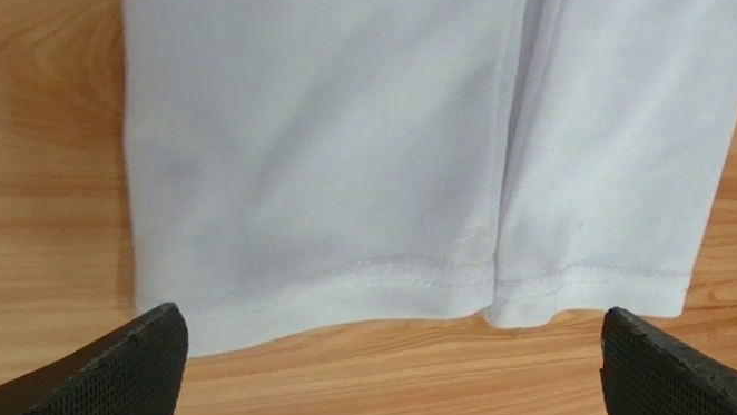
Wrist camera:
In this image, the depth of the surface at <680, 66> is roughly 10 in.
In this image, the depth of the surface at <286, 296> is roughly 9 in.
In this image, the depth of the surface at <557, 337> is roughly 11 in.
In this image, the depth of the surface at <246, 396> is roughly 10 in.
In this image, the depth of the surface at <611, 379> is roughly 5 in.
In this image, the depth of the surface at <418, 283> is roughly 10 in.
